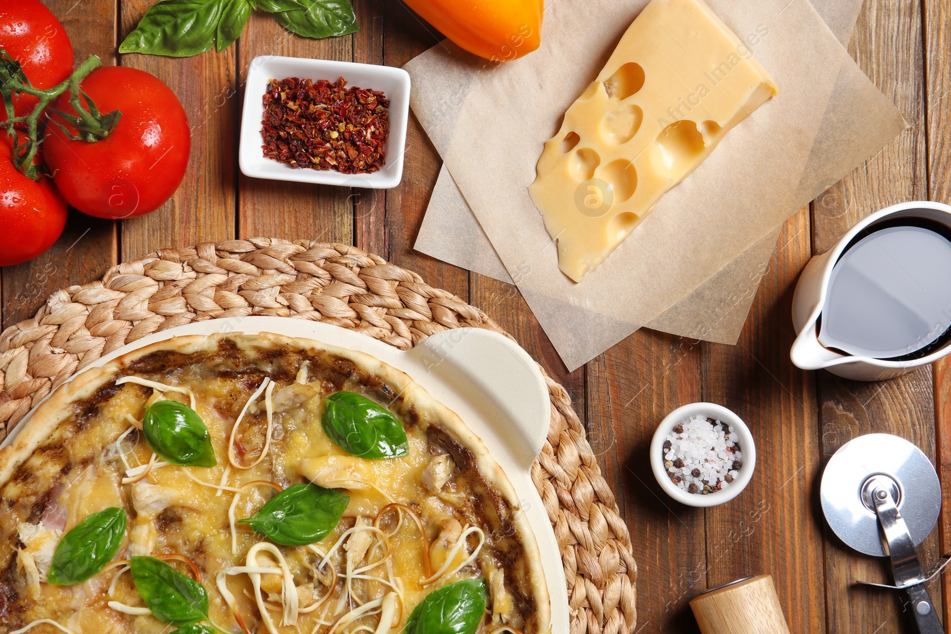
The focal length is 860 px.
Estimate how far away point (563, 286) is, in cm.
48.7
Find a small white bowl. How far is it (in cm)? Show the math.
Pixel: (327, 72)
Endpoints: (242, 116), (407, 120)
Apparent size = √((407 - 242)² + (120 - 116)²) = 165 px
Physical size ≈ 9.0 cm
Distance from the camera = focal length · physical size / apparent size = 860 · 9.0 / 165 = 46.9 cm
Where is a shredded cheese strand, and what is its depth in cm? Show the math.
Pixel: (238, 424)
Endpoints: (238, 467), (265, 377)
Apparent size = √((265 - 238)² + (467 - 377)²) = 94 px
Physical size ≈ 4.4 cm
Distance from the camera = focal length · physical size / apparent size = 860 · 4.4 / 94 = 40.3 cm
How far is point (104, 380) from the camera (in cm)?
39.3
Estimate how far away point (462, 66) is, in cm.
49.2
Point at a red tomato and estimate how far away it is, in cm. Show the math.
Pixel: (125, 150)
Endpoints: (87, 213), (159, 80)
Apparent size = √((159 - 87)² + (213 - 80)²) = 151 px
Physical size ≈ 7.7 cm
Distance from the camera = focal length · physical size / apparent size = 860 · 7.7 / 151 = 43.9 cm
